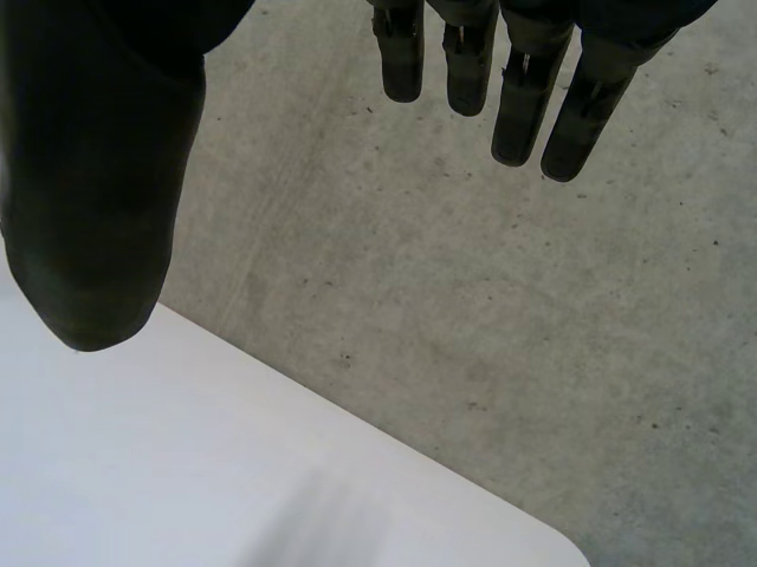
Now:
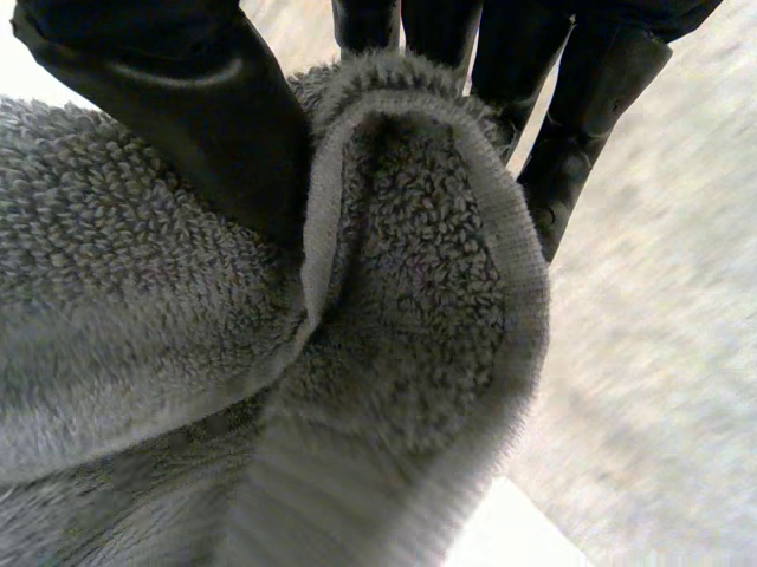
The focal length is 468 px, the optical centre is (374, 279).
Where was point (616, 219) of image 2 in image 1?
[434, 187]
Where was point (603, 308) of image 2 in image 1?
[440, 265]
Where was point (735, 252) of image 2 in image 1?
[524, 198]
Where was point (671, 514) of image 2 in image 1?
[525, 418]
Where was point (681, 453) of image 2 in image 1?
[522, 367]
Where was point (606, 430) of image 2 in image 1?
[464, 367]
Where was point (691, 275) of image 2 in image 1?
[498, 223]
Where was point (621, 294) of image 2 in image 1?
[451, 250]
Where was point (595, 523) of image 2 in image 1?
[473, 447]
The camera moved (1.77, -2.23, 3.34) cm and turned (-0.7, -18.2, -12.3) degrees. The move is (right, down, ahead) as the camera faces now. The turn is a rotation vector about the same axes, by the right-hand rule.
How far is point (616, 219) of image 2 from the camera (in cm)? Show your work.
Match in image 1: (434, 187)
Lens distortion: small
Corrected for the turn = (434, 187) rotated by (0.7, 18.2, 12.3) degrees = (618, 205)
Disparity in y = 205 − 219 = -14 px
Pixels from centre = 205 − 279 = -74 px
Depth = (focal length × move down − pixels from centre × move ahead) ÷ disparity = (468 × (-2.23) − (-74) × 3.34) ÷ (-14) = (-1043.64 − (-247.16)) ÷ (-14) = -796.48 ÷ (-14) = 56.9 cm
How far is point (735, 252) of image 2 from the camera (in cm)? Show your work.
Match in image 1: (524, 198)
Lens distortion: small
Corrected for the turn = (524, 198) rotated by (0.7, 18.2, 12.3) degrees = (732, 235)
Disparity in y = 235 − 252 = -17 px
Pixels from centre = 235 − 279 = -44 px
Depth = (focal length × move down − pixels from centre × move ahead) ÷ disparity = (468 × (-2.23) − (-44) × 3.34) ÷ (-17) = (-1043.64 − (-146.96)) ÷ (-17) = -896.68 ÷ (-17) = 52.7 cm
